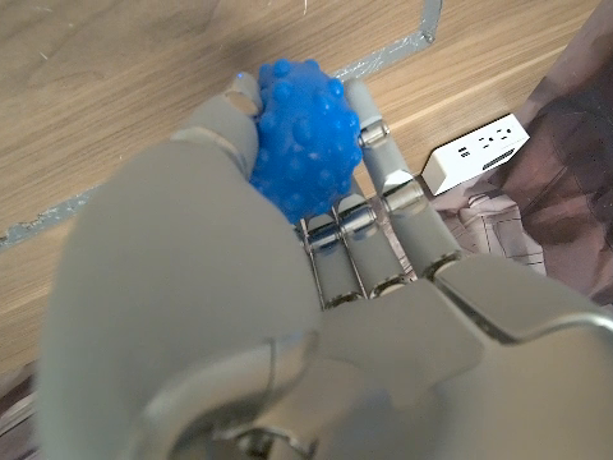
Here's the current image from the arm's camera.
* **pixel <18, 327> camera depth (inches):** 15.3
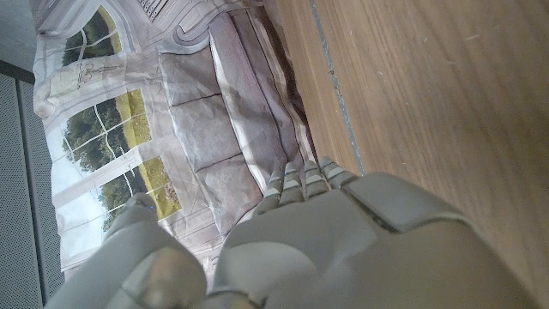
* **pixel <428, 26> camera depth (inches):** 4.9
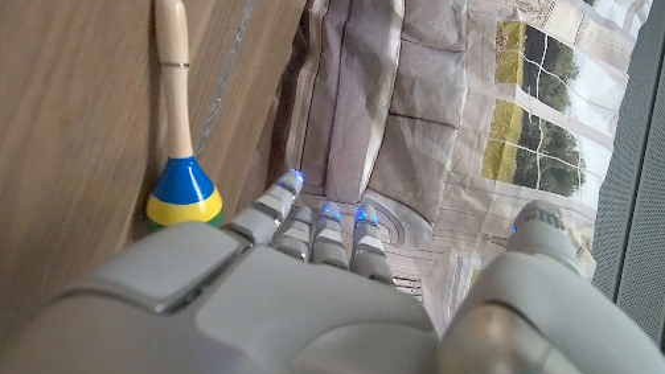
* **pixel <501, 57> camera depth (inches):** 24.0
